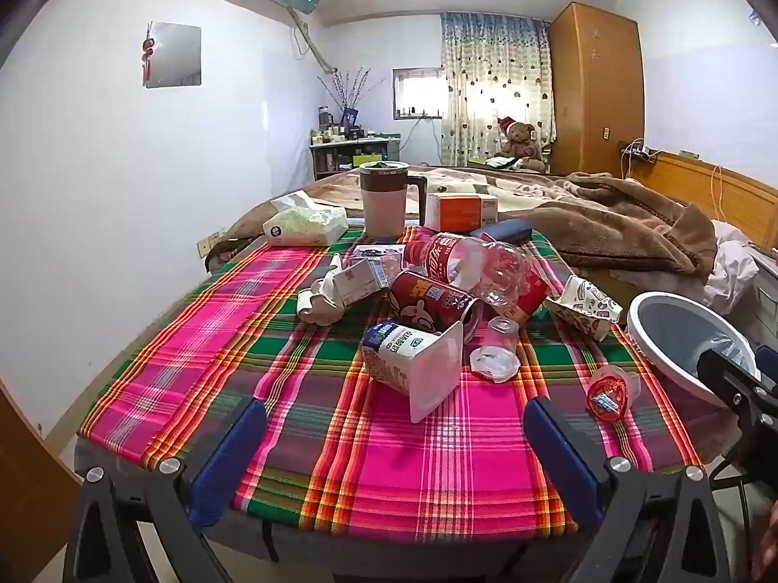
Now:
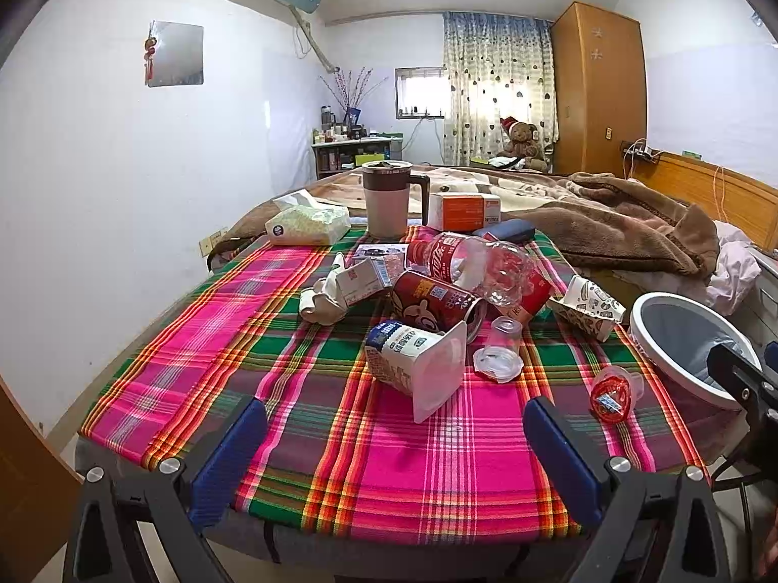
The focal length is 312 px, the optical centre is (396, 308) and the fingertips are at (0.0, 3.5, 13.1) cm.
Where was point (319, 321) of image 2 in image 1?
[317, 322]
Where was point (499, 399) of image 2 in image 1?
[496, 399]
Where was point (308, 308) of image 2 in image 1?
[306, 309]
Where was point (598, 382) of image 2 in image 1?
[595, 382]
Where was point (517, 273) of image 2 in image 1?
[513, 273]
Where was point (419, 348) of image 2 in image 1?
[416, 348]
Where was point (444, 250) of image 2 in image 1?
[441, 250]
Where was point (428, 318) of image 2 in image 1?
[425, 318]
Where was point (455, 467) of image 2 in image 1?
[453, 466]
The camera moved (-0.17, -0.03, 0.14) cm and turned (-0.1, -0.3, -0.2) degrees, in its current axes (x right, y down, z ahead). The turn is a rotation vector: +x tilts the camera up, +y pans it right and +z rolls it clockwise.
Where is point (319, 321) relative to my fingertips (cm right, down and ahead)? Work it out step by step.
Same point in image 1: (317, 322)
Lens distortion: small
With the camera's turn undone = (317, 322) rotated by (0.1, 0.3, 0.2) degrees = (319, 321)
Shift in x = 319 - 319 = 0 px, too small to triangulate
Depth ≈ 31.6 cm
Right of the camera = (x - centre x) · depth / focal length = (319 - 396) · 31.6 / 312 = -7.8 cm
Down from the camera = (y - centre y) · depth / focal length = (321 - 308) · 31.6 / 312 = 1.3 cm
From the fingertips = (right, down, depth) - fingertips = (-7.8, 1.3, 31.6) - (0.0, 3.5, 13.1) = (-7.8, -2.2, 18.5) cm
Would closing now pinch that exact spot? no
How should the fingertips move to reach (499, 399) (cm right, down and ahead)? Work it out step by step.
Same point in image 1: (496, 399)
Lens distortion: small
With the camera's turn undone = (496, 399) rotated by (0.1, 0.3, 0.2) degrees = (497, 399)
Shift in x = 497 - 499 = -2 px, too small to triangulate
Depth ≈ 22.7 cm
Right of the camera ≈ 8.0 cm
Down from the camera ≈ 7.1 cm
From the fingertips = (right, down, depth) - fingertips = (8.0, 7.1, 22.7) - (0.0, 3.5, 13.1) = (8.0, 3.6, 9.6) cm
Would closing now pinch that exact spot? no
